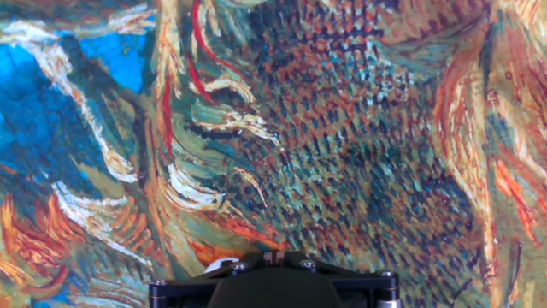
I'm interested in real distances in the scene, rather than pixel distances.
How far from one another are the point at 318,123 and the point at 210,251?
4.74 inches

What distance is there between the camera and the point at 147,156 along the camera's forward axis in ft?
0.909

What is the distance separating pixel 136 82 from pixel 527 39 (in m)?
0.279

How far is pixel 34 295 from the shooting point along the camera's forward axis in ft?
0.918

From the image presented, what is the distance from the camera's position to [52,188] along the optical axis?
278mm

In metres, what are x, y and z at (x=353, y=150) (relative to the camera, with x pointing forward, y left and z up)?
(0.276, -0.055, 0.007)

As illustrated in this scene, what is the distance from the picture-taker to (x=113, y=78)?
0.275 m

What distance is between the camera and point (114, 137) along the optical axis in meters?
0.277

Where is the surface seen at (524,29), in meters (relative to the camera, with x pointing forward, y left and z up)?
(0.273, -0.176, 0.092)

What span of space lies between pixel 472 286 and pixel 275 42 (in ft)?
0.741

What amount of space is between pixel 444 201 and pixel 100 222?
0.248m

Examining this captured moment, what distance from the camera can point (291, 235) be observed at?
280 mm

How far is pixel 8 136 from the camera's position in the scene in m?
0.275

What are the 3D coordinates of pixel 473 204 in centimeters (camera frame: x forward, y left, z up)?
(28.0, -14.2, -3.3)

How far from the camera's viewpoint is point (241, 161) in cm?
27.7

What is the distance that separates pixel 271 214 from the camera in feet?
0.916

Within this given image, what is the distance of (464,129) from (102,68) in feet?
0.856

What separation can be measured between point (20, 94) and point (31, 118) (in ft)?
0.061
